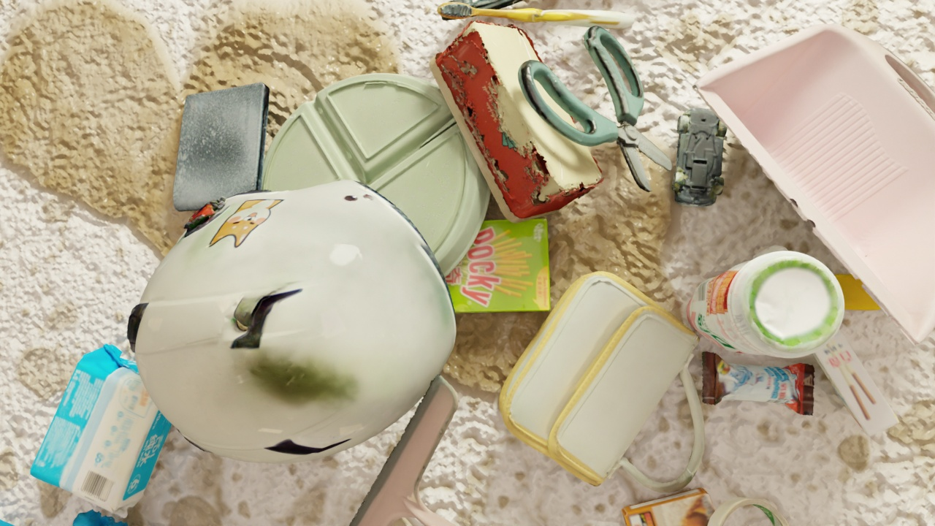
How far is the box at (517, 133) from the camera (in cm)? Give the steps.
Edges: (465, 26), (563, 207)
Real size parallel to the image plane: about 17.8 cm
Size in pixels = sqrt((563 - 465)^2 + (207 - 26)^2) = 206 px
Focal length: about 670 px
Distance from the camera = focal length * real size / size in pixels = 670 * 17.8 / 206 = 57.9 cm
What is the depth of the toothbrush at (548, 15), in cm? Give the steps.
Edges: (437, 9), (633, 20)
Real size parallel to the image plane: about 17.8 cm
Size in pixels = sqrt((633 - 437)^2 + (20 - 9)^2) = 196 px
Distance from the camera = focal length * real size / size in pixels = 670 * 17.8 / 196 = 60.8 cm
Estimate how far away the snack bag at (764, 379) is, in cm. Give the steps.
Edges: (702, 377), (813, 389)
Real size parallel to the image plane: about 9.6 cm
Size in pixels = sqrt((813 - 702)^2 + (389 - 377)^2) = 112 px
Distance from the camera = focal length * real size / size in pixels = 670 * 9.6 / 112 = 57.4 cm
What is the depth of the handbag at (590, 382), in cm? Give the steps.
Edges: (528, 344), (701, 460)
Real size parallel to the image plane: about 18.0 cm
Size in pixels = sqrt((701 - 528)^2 + (460 - 344)^2) = 208 px
Distance from the camera = focal length * real size / size in pixels = 670 * 18.0 / 208 = 58.0 cm
